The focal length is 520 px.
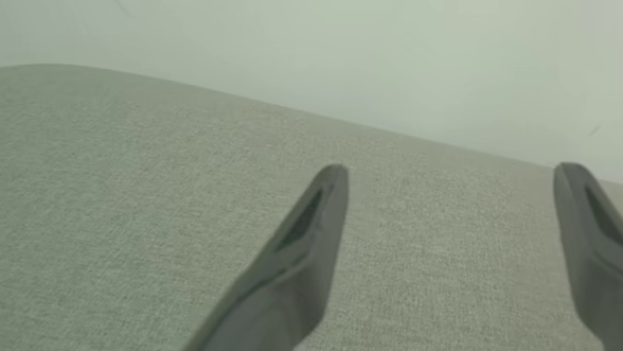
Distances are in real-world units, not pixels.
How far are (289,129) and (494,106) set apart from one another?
0.970ft

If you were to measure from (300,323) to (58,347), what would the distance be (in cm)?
18.8

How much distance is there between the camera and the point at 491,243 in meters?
0.32

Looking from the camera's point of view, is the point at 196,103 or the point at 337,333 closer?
the point at 337,333

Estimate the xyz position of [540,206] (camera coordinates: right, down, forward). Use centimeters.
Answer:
(18.0, 2.5, 38.0)

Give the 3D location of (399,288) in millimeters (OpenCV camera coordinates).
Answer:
(48, 62, 280)

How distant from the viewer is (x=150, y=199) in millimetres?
331

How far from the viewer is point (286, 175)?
0.37 meters

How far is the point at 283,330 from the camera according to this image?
0.09 m

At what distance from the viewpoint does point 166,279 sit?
276 millimetres

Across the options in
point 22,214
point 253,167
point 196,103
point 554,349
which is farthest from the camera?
point 196,103

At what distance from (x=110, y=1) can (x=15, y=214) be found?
0.40m

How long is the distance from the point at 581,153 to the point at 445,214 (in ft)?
1.20

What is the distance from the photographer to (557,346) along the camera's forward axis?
253 mm

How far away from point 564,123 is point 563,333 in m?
0.41

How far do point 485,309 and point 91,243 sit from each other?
20.9 cm

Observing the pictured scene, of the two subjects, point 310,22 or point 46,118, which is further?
point 310,22

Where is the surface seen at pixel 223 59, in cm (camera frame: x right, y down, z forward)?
(-10.0, -13.7, 64.7)

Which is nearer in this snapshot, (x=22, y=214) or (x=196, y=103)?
(x=22, y=214)

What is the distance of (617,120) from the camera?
0.58 meters

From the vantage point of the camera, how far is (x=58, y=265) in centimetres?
28.1

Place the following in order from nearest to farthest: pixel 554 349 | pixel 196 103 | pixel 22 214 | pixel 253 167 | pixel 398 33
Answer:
pixel 554 349 → pixel 22 214 → pixel 253 167 → pixel 196 103 → pixel 398 33

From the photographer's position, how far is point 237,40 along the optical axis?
63.4cm
